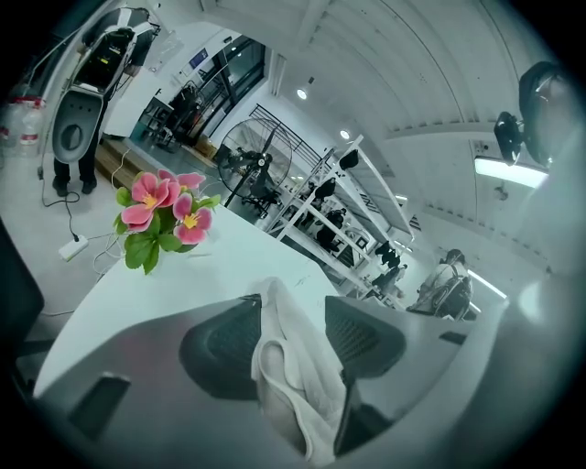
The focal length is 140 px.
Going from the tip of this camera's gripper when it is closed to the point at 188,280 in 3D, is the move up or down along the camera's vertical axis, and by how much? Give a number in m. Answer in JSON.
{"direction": "down", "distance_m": 0.026}

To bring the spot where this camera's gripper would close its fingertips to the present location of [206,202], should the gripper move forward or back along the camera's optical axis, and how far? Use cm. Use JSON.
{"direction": "forward", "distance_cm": 4.3}

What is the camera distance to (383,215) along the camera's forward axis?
7.742 ft

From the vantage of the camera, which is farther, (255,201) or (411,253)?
(411,253)

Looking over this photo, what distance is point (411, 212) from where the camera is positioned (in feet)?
7.945

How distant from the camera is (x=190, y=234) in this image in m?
0.124

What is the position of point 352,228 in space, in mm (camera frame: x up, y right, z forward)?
(45, 945, 2083)

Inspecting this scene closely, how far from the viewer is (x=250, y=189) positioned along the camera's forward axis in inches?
53.12

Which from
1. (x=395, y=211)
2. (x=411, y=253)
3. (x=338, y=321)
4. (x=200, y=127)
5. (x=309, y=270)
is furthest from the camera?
(x=411, y=253)

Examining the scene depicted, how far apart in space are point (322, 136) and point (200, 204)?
7.765 meters

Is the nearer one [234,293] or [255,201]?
[234,293]

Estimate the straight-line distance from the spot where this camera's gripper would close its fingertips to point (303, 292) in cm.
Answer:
34.2

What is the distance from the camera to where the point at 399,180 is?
86.21 inches

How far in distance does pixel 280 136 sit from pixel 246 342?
59.55 inches

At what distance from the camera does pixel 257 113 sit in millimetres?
5196

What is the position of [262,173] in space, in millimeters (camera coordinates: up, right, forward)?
(592, -305, 1339)

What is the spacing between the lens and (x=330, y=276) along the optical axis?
2.855 metres

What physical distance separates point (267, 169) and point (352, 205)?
1263mm

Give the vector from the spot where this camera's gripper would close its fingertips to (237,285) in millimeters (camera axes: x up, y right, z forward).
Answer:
(-56, -119, 150)

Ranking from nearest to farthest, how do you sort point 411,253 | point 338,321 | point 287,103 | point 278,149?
point 338,321, point 278,149, point 411,253, point 287,103

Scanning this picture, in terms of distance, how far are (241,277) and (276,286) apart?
0.095 m

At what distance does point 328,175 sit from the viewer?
1333mm

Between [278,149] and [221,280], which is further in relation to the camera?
[278,149]

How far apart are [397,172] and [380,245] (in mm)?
1439

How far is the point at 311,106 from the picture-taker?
16.107ft

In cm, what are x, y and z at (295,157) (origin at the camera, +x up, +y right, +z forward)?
(369.2, 15.4, 638.3)

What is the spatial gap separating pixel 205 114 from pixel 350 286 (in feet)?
21.371
